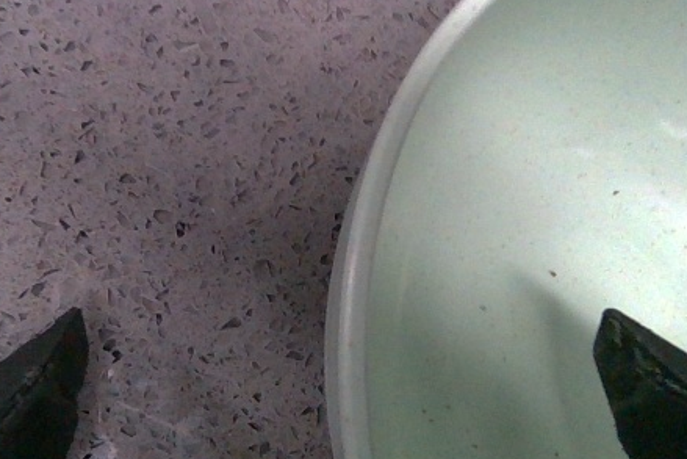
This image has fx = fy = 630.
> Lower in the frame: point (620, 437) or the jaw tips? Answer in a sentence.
In the frame, point (620, 437) appears lower than the jaw tips.
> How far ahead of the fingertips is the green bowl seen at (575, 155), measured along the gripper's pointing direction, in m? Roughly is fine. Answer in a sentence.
Along the gripper's pointing direction, the green bowl lies ahead of the fingertips by 0.04 metres.
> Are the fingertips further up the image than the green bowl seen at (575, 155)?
No.
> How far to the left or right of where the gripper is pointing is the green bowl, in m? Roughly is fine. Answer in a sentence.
With respect to the gripper tips, the lateral displacement of the green bowl is 0.05 metres right.
